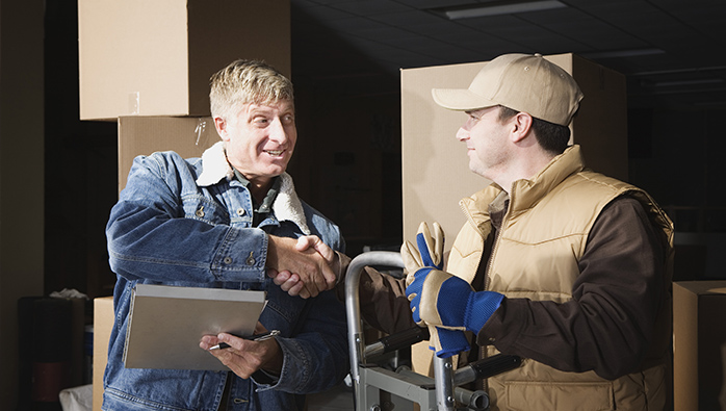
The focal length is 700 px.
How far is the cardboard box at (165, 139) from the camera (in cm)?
204.5
